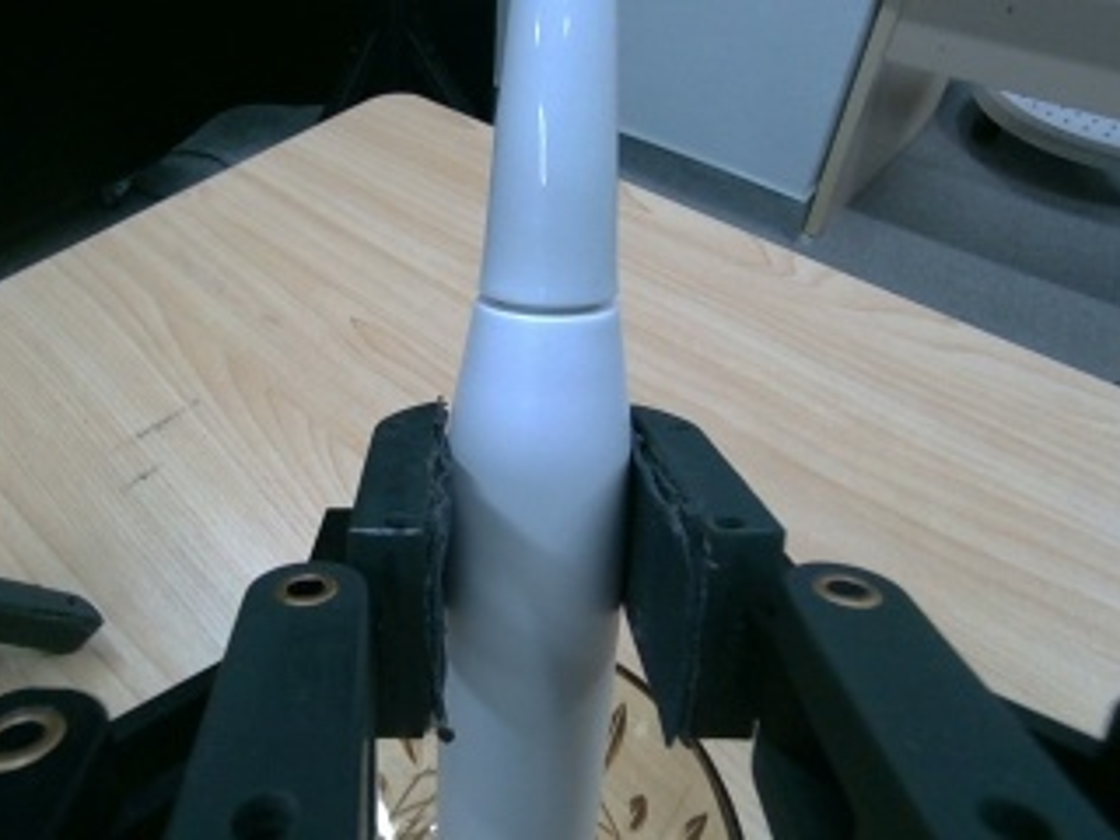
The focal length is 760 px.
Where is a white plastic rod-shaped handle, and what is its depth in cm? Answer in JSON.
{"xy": [540, 418], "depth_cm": 8.5}
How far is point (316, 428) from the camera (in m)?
0.311
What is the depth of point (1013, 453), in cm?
29.5
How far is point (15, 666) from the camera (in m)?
0.247
